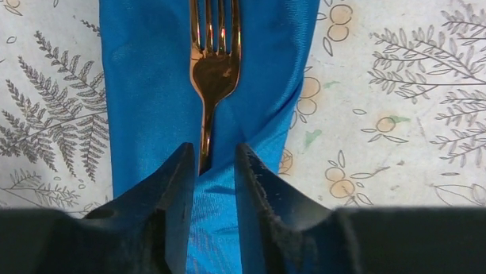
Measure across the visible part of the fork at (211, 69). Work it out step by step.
True span ≈ 2.3 cm
Endpoints: (190, 70), (239, 69)
Span in the image = √((239 - 190)² + (70 - 69)²) = 49 px
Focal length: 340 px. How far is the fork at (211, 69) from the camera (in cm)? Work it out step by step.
Distance = focal length · true span / span in the image = 340 · 2.3 / 49 = 16.0 cm
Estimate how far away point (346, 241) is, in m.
0.03
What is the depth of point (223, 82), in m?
0.16
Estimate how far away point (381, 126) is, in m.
0.17
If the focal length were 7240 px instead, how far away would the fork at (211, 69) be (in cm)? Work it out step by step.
Distance = focal length · true span / span in the image = 7240 · 2.3 / 49 = 339.8 cm
